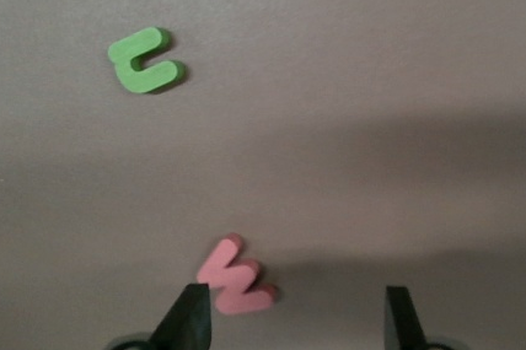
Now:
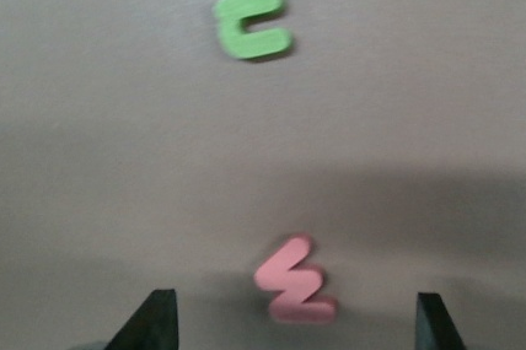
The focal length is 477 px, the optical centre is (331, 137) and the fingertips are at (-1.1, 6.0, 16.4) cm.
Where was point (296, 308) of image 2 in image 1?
[239, 300]
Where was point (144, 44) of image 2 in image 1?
[58, 95]
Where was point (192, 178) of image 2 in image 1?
[127, 203]
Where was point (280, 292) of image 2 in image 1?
[222, 288]
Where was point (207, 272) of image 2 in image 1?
[159, 279]
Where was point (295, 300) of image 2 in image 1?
[236, 292]
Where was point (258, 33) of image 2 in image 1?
[151, 68]
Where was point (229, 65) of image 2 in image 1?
[134, 100]
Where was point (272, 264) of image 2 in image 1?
[209, 265]
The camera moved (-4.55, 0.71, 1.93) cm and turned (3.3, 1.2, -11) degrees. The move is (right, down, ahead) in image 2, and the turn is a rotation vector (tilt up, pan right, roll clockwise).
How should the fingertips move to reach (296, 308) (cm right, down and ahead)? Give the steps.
Same point in image 1: (239, 300)
Lens distortion: small
Corrected for the turn = (239, 300) rotated by (-3.3, -1.2, 11) degrees = (194, 310)
Shift in x = 194 − 296 = -102 px
Pixels from centre = 194 − 331 = -137 px
Depth = (focal length × move right − pixels from centre × move ahead) / shift = (477 × (-4.55) − (-137) × 1.93) / (-102) = (-2170.35 − (-264.41)) / (-102) = -1905.94 / (-102) = 18.7 cm
Right of the camera = (x − centre x) × depth / focal length = (296 − 331) × 18.7 / 477 = -1.4 cm
Down from the camera = (y − centre y) × depth / focal length = (308 − 137) × 18.7 / 477 = 6.7 cm
Offset = (right, down, depth) − fingertips = (-1.4, 6.7, 18.7) − (-1.1, 6.0, 16.4) = (-0.3, 0.7, 2.3) cm
Would closing now pinch that exact spot? no
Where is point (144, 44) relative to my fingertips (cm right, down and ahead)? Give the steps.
Same point in image 1: (58, 95)
Lens distortion: small
Corrected for the turn = (58, 95) rotated by (-3.3, -1.2, 11) degrees = (57, 70)
Shift in x = 57 − 144 = -87 px
Pixels from centre = 57 − 331 = -274 px
Depth = (focal length × move right − pixels from centre × move ahead) / shift = (477 × (-4.55) − (-274) × 1.93) / (-87) = (-2170.35 − (-528.82)) / (-87) = -1641.53 / (-87) = 18.9 cm
Right of the camera = (x − centre x) × depth / focal length = (144 − 331) × 18.9 / 477 = -7.4 cm
Down from the camera = (y − centre y) × depth / focal length = (44 − 137) × 18.9 / 477 = -3.7 cm
Offset = (right, down, depth) − fingertips = (-7.4, -3.7, 18.9) − (-1.1, 6.0, 16.4) = (-6.3, -9.7, 2.5) cm
Would closing now pinch that exact spot? no
